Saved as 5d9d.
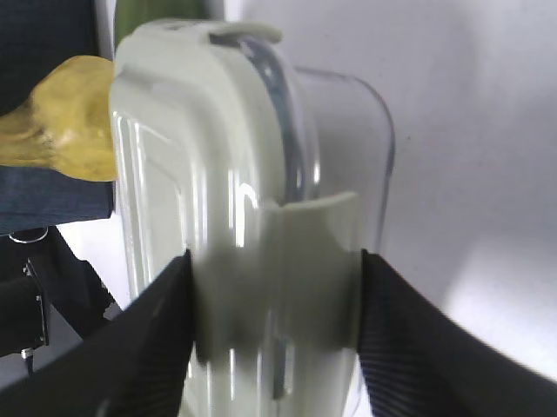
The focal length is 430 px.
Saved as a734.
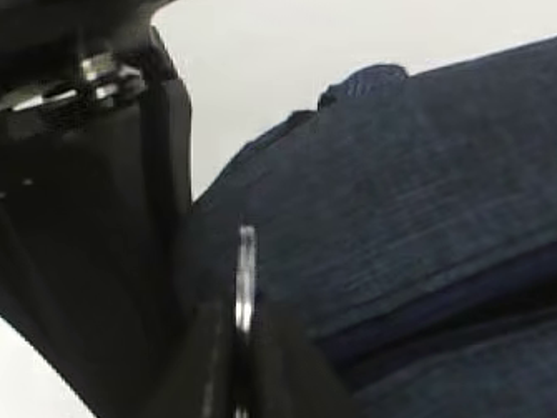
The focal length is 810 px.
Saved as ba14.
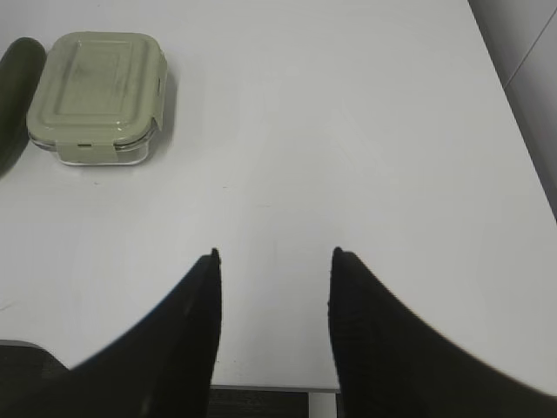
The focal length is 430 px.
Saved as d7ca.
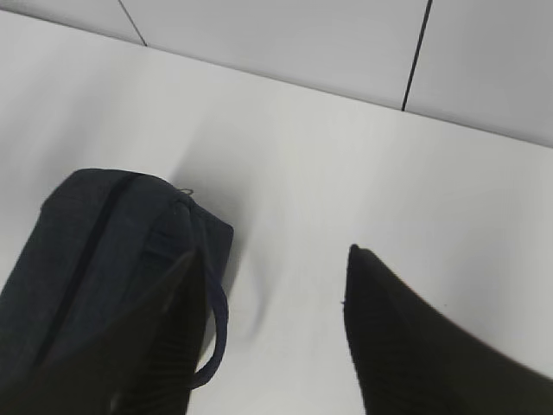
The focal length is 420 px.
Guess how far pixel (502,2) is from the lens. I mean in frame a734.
Pixel (502,2) sits 22.0 inches from the camera.
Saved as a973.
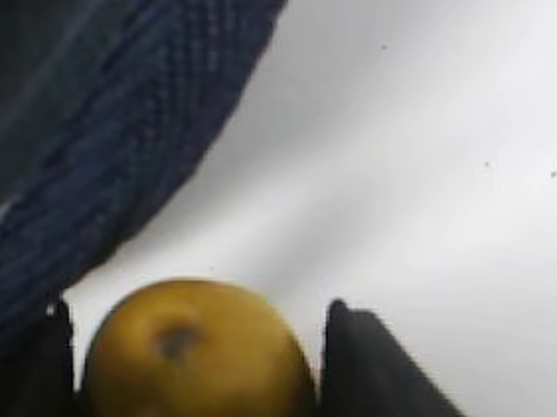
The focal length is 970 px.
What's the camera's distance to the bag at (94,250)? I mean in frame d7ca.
The range from the camera to the bag at (94,250) is 13.2 inches.
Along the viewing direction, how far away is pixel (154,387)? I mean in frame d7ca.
The photo places pixel (154,387) at a depth of 3.0 inches.
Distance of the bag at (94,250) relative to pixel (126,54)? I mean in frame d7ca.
In the real scene, pixel (126,54) and the bag at (94,250) are separated by 16.7 inches, point to point.
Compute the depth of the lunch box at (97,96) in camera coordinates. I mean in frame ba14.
Measured from the camera, the lunch box at (97,96) is 14.2 inches away.
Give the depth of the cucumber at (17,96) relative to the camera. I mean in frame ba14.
Relative to the camera, the cucumber at (17,96) sits at a depth of 15.3 inches.
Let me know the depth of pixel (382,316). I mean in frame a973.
Seen from the camera, pixel (382,316) lies at a depth of 7.8 inches.
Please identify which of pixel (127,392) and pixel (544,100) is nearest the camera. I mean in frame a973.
Looking at pixel (127,392) and pixel (544,100), the camera sits closer to pixel (127,392).
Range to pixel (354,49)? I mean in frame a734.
The range from the camera to pixel (354,49) is 20.5 inches.
